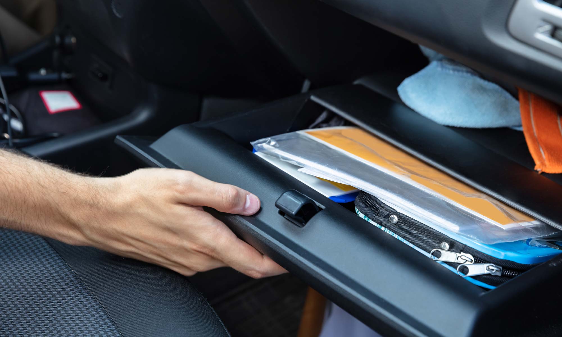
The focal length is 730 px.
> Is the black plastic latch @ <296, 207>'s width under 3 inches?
yep
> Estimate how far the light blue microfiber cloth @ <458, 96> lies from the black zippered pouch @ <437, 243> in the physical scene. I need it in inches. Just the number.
10.2
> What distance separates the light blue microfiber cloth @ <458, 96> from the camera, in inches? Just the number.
32.1
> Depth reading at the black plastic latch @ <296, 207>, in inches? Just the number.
24.5
